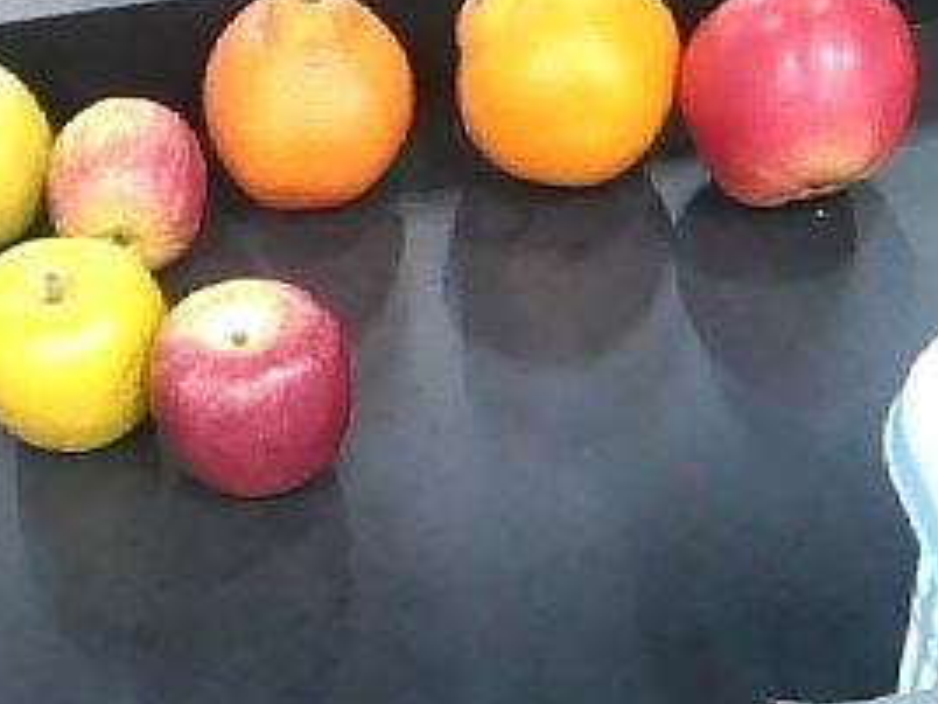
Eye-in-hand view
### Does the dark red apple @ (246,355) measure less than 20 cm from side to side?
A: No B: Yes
B: Yes

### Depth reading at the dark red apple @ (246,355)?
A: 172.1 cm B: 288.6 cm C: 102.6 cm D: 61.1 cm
D: 61.1 cm

